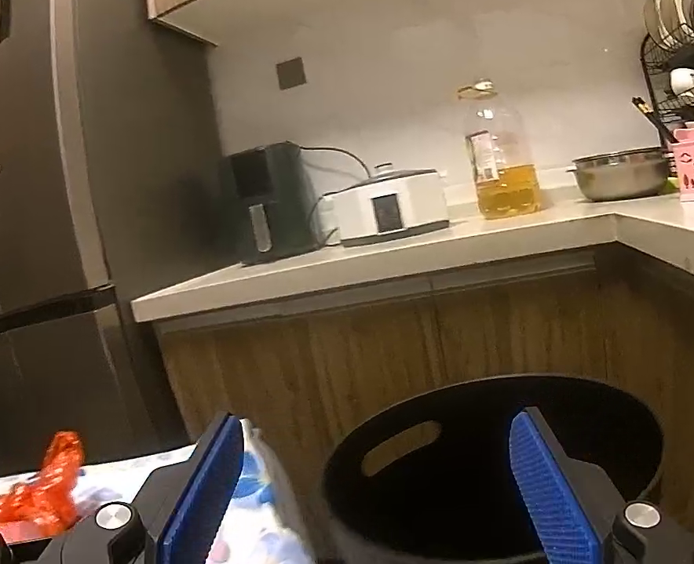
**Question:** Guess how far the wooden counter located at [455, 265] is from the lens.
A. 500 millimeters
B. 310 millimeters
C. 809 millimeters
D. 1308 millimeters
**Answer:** C

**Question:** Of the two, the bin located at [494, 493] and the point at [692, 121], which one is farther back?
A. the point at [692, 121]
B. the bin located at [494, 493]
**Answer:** A

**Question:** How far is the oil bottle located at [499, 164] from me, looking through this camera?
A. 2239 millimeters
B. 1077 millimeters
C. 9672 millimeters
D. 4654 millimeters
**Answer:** B

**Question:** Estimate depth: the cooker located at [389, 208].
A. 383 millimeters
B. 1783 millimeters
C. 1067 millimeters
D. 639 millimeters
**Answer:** C

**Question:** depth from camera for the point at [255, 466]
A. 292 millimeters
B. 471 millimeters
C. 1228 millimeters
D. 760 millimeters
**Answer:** B

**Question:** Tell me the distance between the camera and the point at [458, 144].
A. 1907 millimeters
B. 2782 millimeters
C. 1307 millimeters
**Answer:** C

